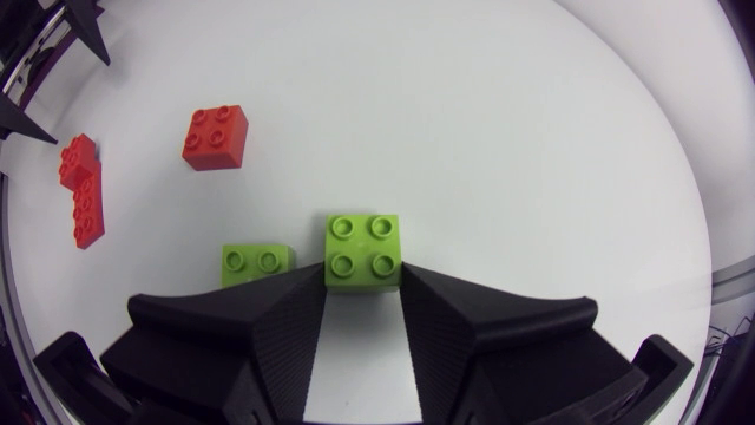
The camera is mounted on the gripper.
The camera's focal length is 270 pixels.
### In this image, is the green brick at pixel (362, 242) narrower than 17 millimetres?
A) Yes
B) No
B

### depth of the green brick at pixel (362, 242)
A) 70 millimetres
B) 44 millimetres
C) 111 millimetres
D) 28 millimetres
C

